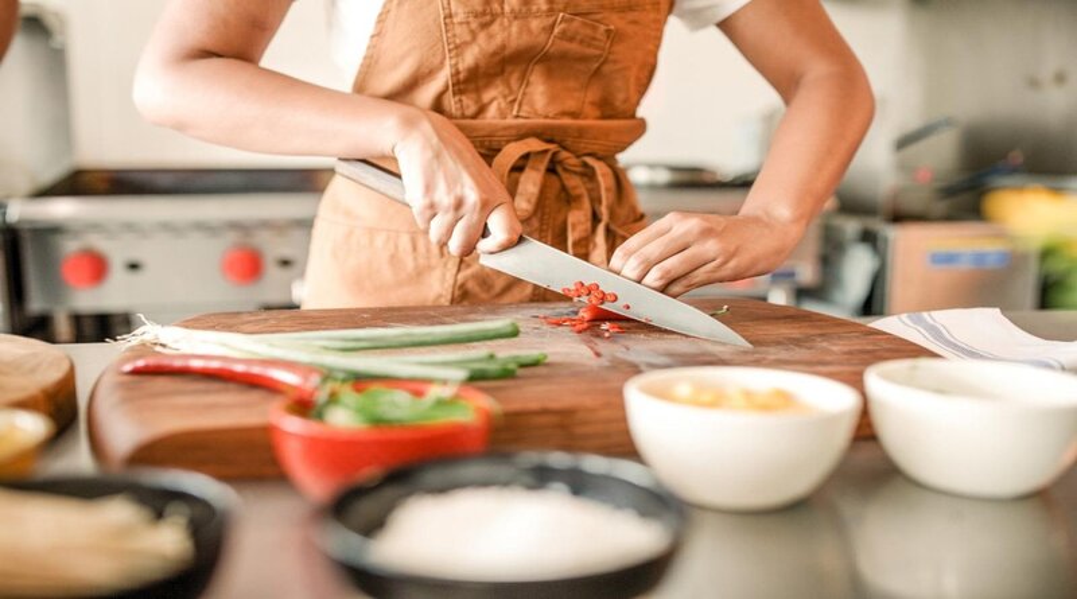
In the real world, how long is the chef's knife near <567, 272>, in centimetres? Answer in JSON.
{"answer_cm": 33.5}
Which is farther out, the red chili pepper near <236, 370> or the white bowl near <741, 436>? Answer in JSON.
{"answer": "red chili pepper"}
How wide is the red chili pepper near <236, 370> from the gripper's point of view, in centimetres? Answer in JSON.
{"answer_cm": 1.3}
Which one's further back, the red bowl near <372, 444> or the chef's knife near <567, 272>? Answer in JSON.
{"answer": "chef's knife"}
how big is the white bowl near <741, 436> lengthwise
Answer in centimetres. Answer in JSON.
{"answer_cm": 11.5}
